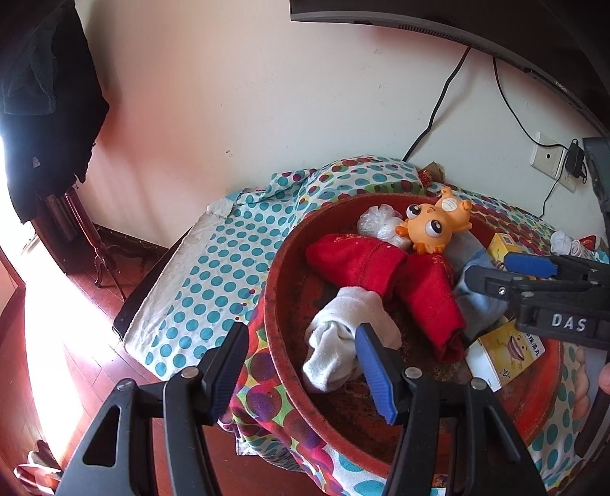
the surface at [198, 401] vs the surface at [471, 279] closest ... The surface at [198, 401].
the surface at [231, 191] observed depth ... 64.5cm.
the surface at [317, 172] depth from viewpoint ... 43.6cm.
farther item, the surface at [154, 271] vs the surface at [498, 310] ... The surface at [154, 271].
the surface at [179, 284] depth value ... 42.3cm.
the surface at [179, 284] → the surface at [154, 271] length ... 8.9cm.
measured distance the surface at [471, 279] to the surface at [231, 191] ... 64.5cm.
